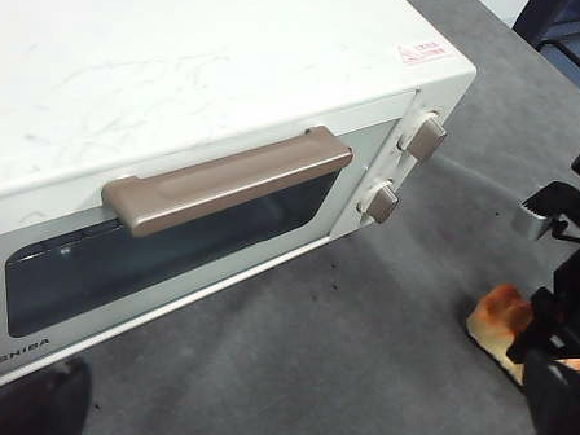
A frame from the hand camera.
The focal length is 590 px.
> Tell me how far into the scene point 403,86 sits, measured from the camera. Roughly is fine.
about 14 in
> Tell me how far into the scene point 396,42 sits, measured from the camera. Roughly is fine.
about 16 in
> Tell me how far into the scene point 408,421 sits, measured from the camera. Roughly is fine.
about 18 in
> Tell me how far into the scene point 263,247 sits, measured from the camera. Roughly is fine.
about 17 in
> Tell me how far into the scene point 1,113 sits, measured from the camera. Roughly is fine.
about 10 in
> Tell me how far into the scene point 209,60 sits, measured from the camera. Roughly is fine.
about 12 in
